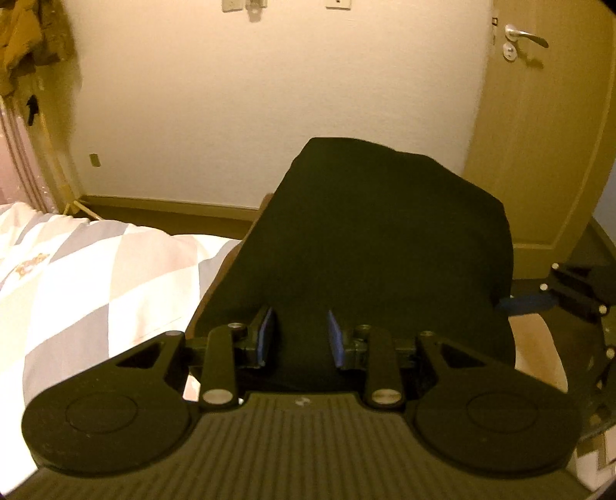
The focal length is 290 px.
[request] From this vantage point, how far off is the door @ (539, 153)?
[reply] ~72.3 centimeters.
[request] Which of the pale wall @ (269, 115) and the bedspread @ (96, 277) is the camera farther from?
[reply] The pale wall.
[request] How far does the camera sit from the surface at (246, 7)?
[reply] ~78.3 centimeters.
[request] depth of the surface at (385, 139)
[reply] ~108.0 centimeters.
